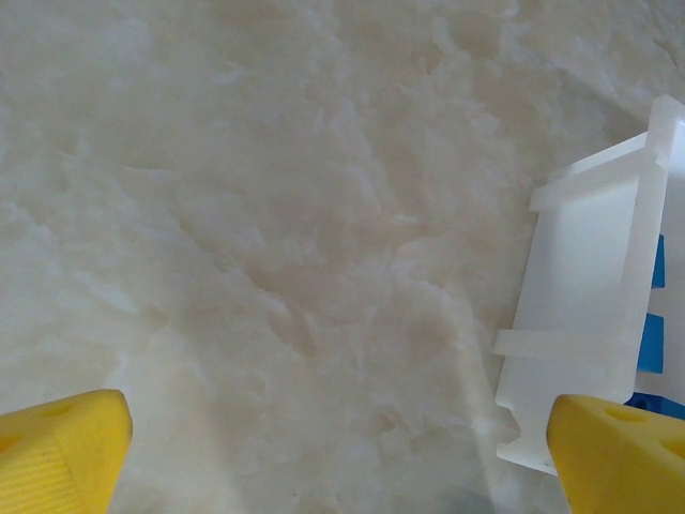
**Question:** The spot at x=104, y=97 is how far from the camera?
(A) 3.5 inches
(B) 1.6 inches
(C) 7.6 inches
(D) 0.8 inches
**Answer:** C

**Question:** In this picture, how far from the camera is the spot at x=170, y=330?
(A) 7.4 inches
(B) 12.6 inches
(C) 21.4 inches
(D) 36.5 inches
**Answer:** A

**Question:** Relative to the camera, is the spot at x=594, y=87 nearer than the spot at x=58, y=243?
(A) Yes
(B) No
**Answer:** B

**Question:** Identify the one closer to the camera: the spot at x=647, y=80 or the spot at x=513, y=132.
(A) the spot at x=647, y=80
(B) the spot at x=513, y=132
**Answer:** B

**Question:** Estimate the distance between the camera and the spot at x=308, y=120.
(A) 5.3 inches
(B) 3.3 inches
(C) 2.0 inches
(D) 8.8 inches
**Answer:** D

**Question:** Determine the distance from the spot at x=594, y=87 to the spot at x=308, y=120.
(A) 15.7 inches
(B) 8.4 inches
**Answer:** B

